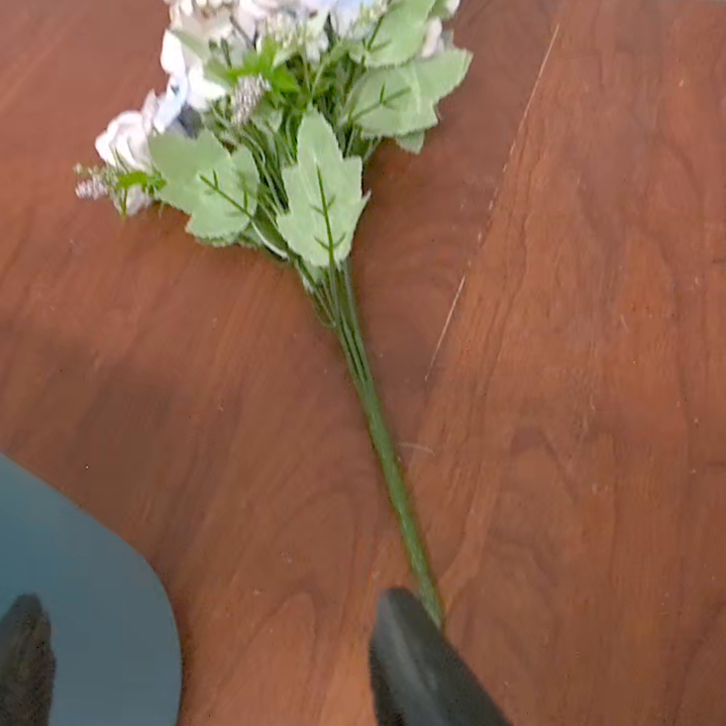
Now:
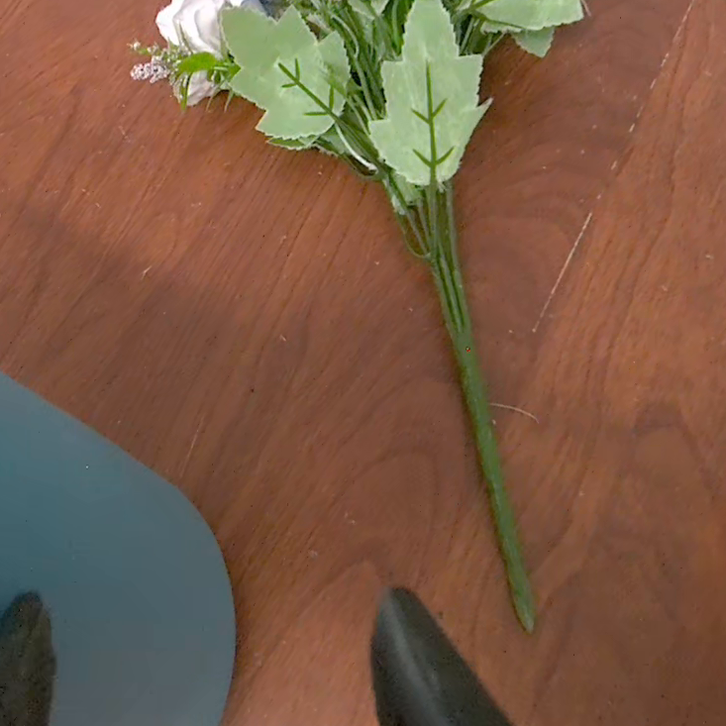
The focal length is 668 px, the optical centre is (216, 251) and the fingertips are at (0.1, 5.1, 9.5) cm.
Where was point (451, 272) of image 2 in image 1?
[354, 336]
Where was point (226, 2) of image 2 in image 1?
[152, 127]
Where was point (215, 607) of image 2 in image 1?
[165, 654]
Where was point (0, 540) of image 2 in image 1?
out of view
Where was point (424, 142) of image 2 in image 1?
[322, 230]
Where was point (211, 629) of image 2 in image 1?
[162, 673]
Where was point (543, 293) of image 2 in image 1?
[431, 347]
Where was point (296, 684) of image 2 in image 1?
[249, 710]
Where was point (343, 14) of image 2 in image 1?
[249, 131]
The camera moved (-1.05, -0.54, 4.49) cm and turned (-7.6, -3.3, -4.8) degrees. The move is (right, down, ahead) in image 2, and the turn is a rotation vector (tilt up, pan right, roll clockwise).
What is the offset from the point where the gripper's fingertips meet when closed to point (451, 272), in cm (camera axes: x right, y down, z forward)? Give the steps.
Match in image 1: (354, 336)
Lens distortion: small
Corrected for the turn = (354, 336) rotated by (7.6, 3.3, 4.8) degrees = (389, 260)
Shift in x = 389 - 451 = -62 px
Pixels from centre = 389 - 216 = 173 px
Depth = (focal length * move right - pixels from centre * move ahead) / shift = (668 * (-1.05) - 173 * 4.49) / (-62) = (-701.4 - 776.77) / (-62) = -1478.17 / (-62) = 23.8 cm
Right of the camera = (x - centre x) * depth / focal length = (451 - 216) * 23.8 / 668 = 8.4 cm
Down from the camera = (y - centre y) * depth / focal length = (272 - 251) * 23.8 / 668 = 0.7 cm
Offset = (right, down, depth) - fingertips = (8.4, 0.7, 23.8) - (0.1, 5.1, 9.5) = (8.3, -4.4, 14.3) cm
If I closed now, would that point be between the fingertips? no
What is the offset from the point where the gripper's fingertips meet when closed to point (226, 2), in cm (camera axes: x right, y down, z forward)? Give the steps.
Match in image 1: (152, 127)
Lens distortion: small, but non-square pixels can throw off triangulation
Estimated depth ~ 28.8 cm
Right of the camera ~ 0.5 cm
Down from the camera ~ -10.0 cm
Offset = (right, down, depth) - fingertips = (0.5, -10.0, 28.8) - (0.1, 5.1, 9.5) = (0.4, -15.1, 19.3) cm
If I closed now, would that point be between the fingertips? no
